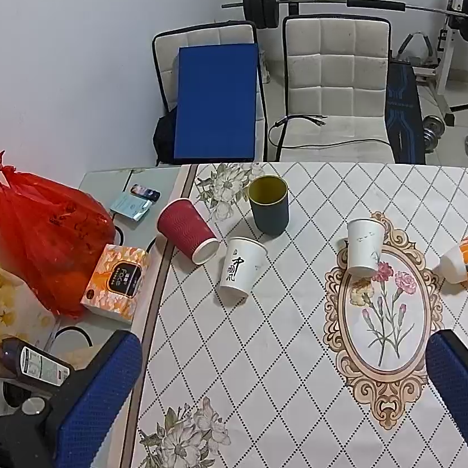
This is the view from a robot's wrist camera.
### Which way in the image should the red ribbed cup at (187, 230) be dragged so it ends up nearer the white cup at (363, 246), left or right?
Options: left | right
right

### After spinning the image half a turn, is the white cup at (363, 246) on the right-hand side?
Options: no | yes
no

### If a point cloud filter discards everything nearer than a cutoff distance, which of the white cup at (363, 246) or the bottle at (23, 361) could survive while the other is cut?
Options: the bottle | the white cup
the white cup

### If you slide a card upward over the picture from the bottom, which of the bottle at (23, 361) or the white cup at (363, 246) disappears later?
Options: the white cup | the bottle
the white cup

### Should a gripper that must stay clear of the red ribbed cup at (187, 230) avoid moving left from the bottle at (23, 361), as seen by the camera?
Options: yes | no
no

